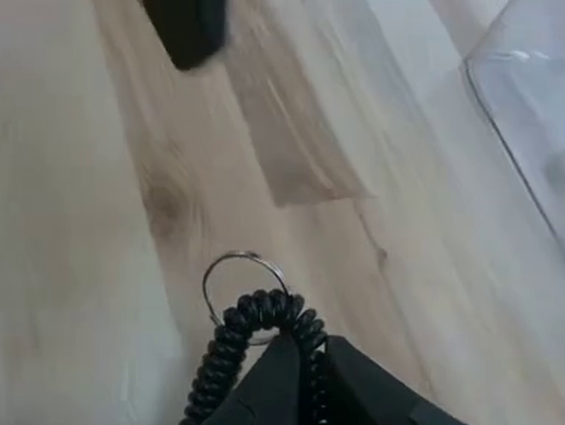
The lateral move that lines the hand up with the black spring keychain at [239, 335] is 16 mm left.
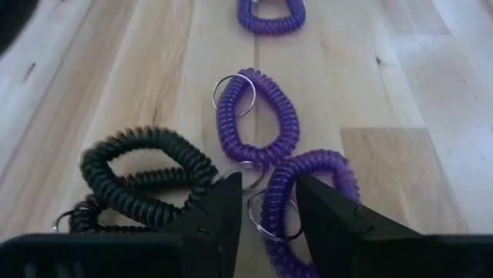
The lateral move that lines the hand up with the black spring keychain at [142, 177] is 56 mm left.
